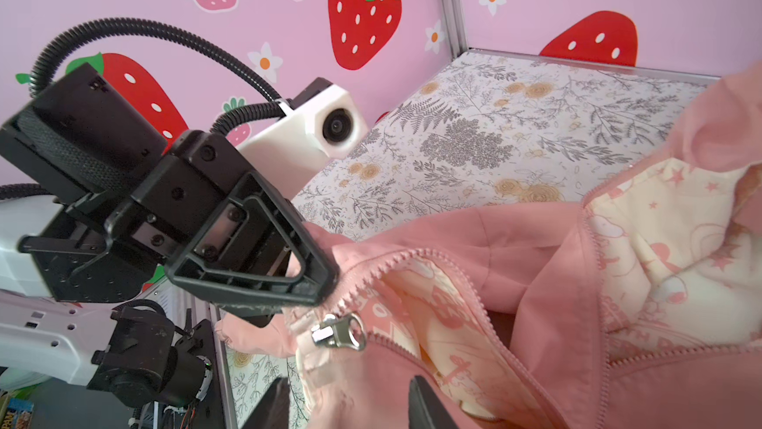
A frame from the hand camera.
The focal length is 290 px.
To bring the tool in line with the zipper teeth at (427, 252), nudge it right.
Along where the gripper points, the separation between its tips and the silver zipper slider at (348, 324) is 2.0 centimeters.
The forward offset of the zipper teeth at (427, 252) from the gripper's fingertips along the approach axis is 4.1 centimeters.
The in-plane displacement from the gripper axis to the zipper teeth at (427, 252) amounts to 3.4 centimeters right and 2.5 centimeters up.
